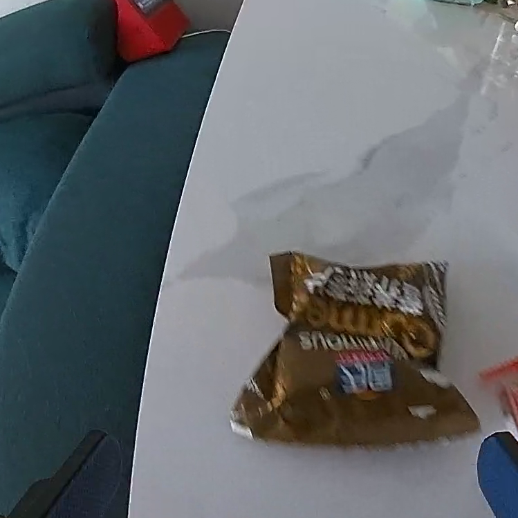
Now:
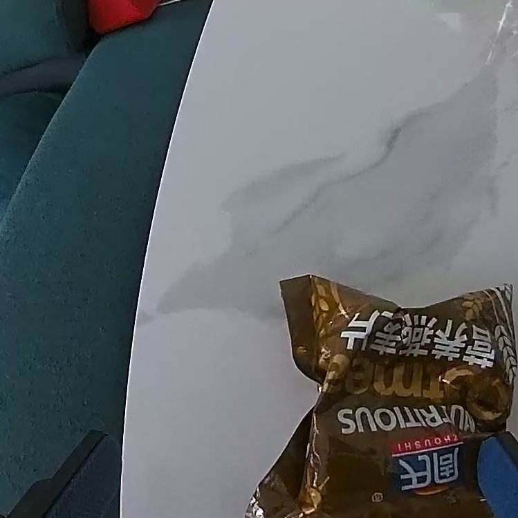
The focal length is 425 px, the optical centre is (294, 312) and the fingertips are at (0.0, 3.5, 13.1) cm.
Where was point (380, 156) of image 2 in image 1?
[358, 170]
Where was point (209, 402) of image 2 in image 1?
[212, 341]
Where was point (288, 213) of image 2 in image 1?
[281, 211]
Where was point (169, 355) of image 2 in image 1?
[184, 310]
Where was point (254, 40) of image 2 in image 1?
[264, 73]
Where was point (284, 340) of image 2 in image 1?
[269, 295]
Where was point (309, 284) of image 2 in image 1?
[290, 257]
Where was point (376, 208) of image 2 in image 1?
[350, 208]
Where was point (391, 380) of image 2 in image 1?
[342, 319]
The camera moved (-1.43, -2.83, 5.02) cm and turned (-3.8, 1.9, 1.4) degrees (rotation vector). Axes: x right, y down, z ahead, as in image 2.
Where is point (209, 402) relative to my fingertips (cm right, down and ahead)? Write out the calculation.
Match in image 1: (212, 341)
Lens distortion: small
Corrected for the turn = (212, 341) rotated by (3.8, -1.9, -1.4) degrees = (198, 315)
Parallax in y = 315 - 402 = -87 px
Pixels from centre = 315 - 312 = 3 px
Depth = (focal length * move down - pixels from centre * move ahead) / parallax = (425 * (-2.83) - 3 * 5.02) / (-87) = (-1202.75 - 15.06) / (-87) = -1217.81 / (-87) = 14.0 cm
Right of the camera ≈ -2.9 cm
Down from the camera ≈ 3.1 cm
Offset = (right, down, depth) - fingertips = (-2.9, 3.1, 14.0) - (0.0, 3.5, 13.1) = (-2.9, -0.4, 0.9) cm
Would closing now pinch that exact spot? maybe
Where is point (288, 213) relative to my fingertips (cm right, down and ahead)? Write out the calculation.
Match in image 1: (281, 211)
Lens distortion: small
Corrected for the turn = (281, 211) rotated by (3.8, -1.9, -1.4) degrees = (264, 181)
Parallax in y = 181 - 213 = -32 px
Pixels from centre = 181 - 312 = -131 px
Depth = (focal length * move down - pixels from centre * move ahead) / parallax = (425 * (-2.83) - (-131) * 5.02) / (-32) = (-1202.75 - (-657.62)) / (-32) = -545.13 / (-32) = 17.0 cm
Right of the camera = (x - centre x) * depth / focal length = (288 - 294) * 17.0 / 425 = -0.2 cm
Down from the camera = (y - centre y) * depth / focal length = (213 - 312) * 17.0 / 425 = -4.0 cm
Offset = (right, down, depth) - fingertips = (-0.2, -4.0, 17.0) - (0.0, 3.5, 13.1) = (-0.2, -7.5, 3.9) cm
Would closing now pinch that exact spot? no
